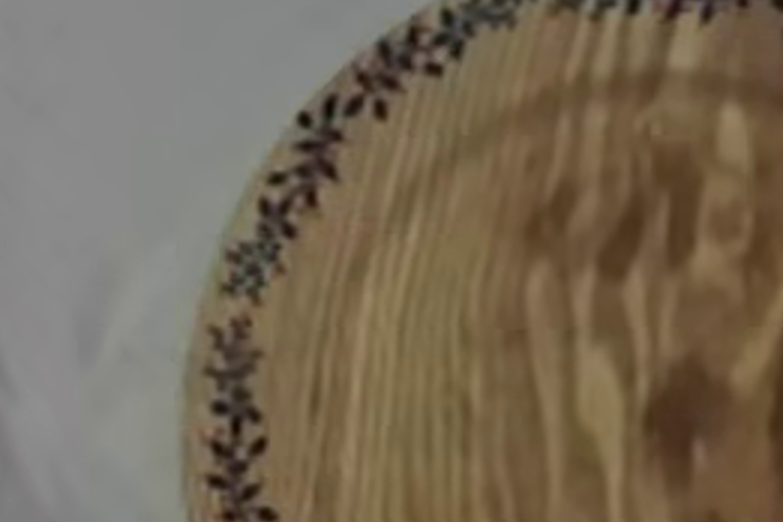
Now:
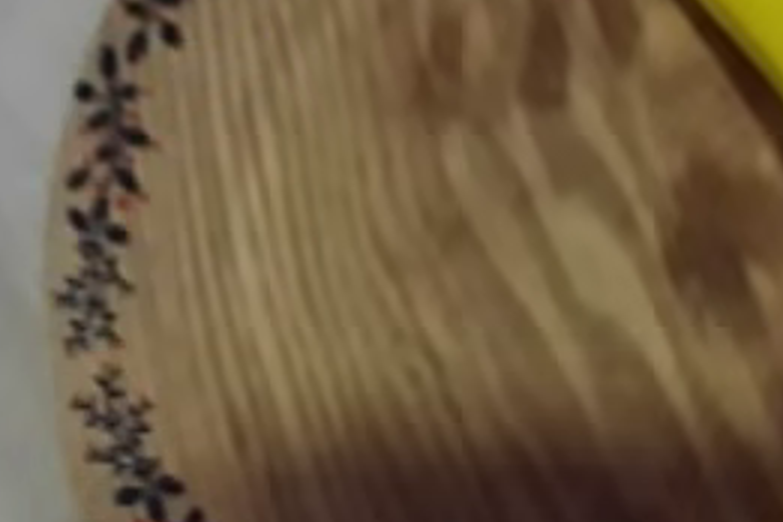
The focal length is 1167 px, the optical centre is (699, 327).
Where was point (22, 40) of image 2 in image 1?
[123, 424]
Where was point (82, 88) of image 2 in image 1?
[180, 463]
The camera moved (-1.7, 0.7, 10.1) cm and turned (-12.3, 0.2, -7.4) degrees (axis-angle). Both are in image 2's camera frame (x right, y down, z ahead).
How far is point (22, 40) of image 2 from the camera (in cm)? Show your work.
Same point in image 1: (123, 424)
Lens distortion: too large to triangulate
Depth by eye ≈ 29.1 cm
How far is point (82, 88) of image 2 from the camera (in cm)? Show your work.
Same point in image 1: (180, 463)
Lens distortion: too large to triangulate
Depth by eye ≈ 28.5 cm
